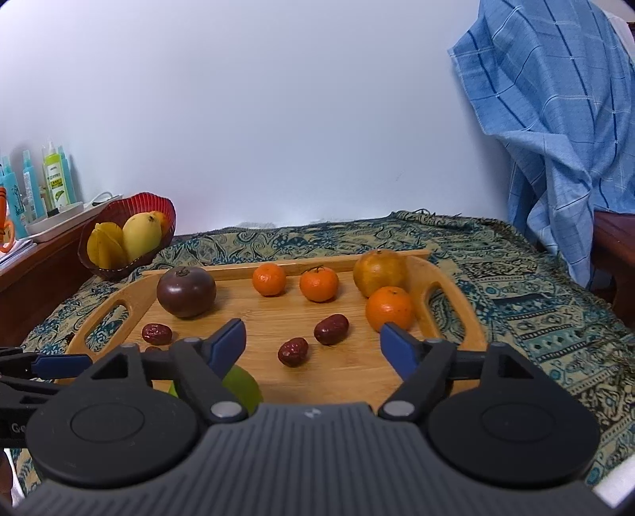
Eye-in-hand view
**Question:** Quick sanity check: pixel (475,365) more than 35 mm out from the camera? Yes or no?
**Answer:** Yes

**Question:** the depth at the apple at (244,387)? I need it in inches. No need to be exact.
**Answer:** 6 in.

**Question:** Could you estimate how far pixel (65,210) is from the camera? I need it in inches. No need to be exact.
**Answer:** Approximately 19 in.

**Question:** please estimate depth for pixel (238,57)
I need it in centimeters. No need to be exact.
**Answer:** Around 54 cm.

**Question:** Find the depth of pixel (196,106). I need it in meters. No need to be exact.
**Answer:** About 0.59 m.

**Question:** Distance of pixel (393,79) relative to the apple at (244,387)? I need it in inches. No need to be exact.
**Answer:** Approximately 25 in.

